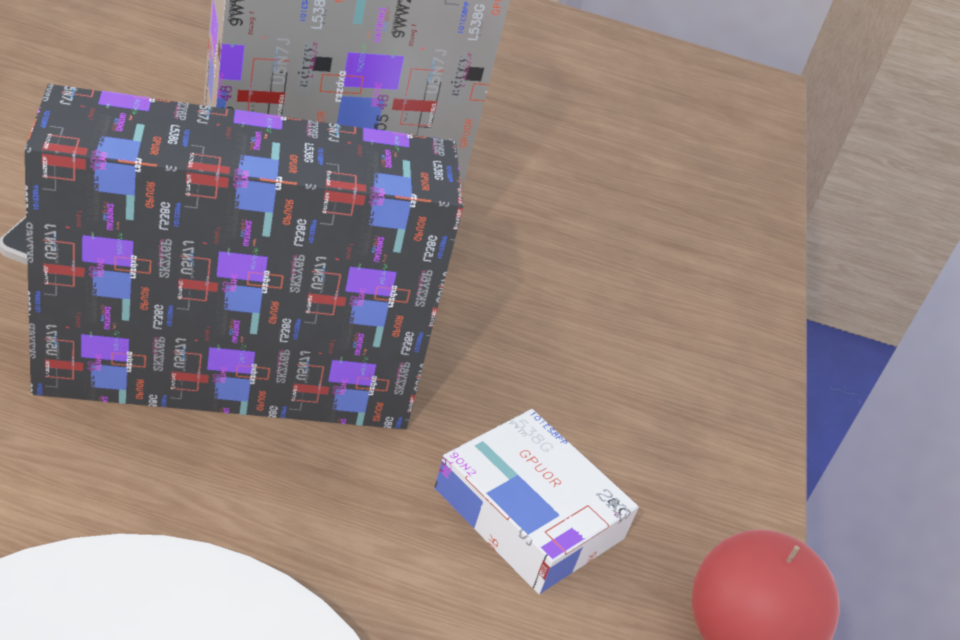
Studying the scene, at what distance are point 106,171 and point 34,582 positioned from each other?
192mm

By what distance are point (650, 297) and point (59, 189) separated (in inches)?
16.59

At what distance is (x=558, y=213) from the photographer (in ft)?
2.985

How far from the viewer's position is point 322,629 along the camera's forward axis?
0.573 metres

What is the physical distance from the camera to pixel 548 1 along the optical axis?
1177 mm

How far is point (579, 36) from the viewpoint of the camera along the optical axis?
113.5cm

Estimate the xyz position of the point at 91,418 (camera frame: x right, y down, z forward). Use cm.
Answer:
(-21.0, 5.3, 66.5)

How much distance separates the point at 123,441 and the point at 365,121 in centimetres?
23.1

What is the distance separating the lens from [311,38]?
0.684 m

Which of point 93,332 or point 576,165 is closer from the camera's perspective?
point 93,332

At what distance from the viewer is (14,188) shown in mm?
797

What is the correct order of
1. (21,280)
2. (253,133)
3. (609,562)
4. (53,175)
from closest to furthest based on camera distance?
1. (53,175)
2. (253,133)
3. (609,562)
4. (21,280)

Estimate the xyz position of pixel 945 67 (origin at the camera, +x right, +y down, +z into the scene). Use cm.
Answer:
(67.3, -36.5, 178.4)

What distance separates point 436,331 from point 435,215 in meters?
0.181

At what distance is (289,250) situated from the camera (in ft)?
2.023

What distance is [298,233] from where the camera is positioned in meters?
0.610

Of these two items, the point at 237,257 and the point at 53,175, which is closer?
the point at 53,175
